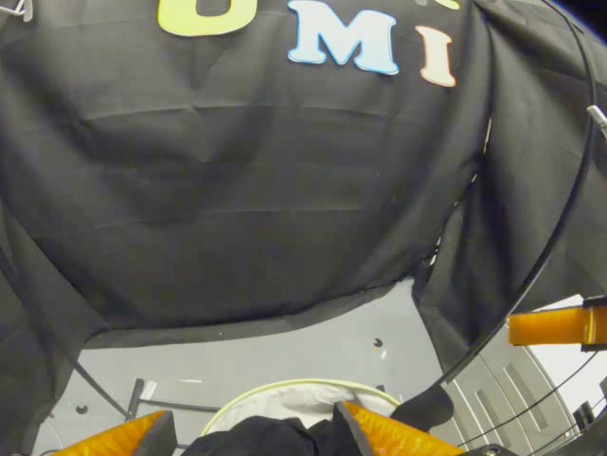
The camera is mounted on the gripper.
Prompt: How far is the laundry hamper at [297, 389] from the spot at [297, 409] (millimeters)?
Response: 58 mm

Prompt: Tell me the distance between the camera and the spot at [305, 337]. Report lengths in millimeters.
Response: 1125 mm

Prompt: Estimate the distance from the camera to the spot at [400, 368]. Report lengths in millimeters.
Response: 1021 mm

